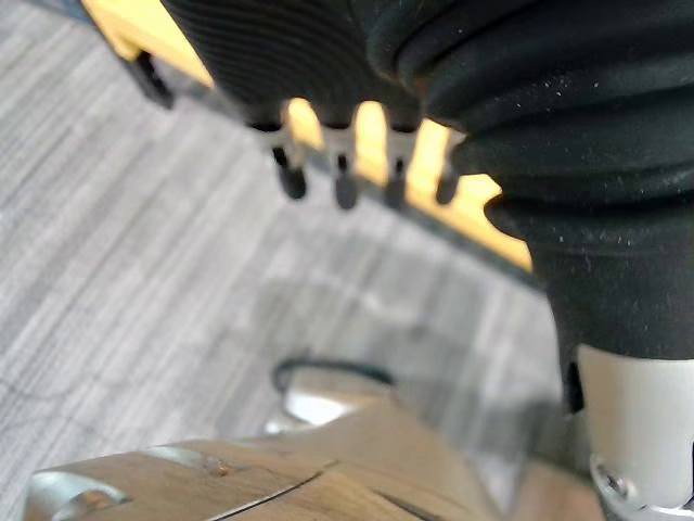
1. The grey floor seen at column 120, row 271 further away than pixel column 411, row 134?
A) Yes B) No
A
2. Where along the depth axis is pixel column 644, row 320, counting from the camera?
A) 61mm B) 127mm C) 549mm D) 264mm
A
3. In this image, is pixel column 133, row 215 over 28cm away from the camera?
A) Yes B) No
A
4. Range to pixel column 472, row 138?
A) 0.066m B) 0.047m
A
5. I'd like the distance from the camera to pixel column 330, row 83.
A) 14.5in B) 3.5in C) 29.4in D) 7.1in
B
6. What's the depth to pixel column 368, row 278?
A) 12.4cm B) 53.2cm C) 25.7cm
B
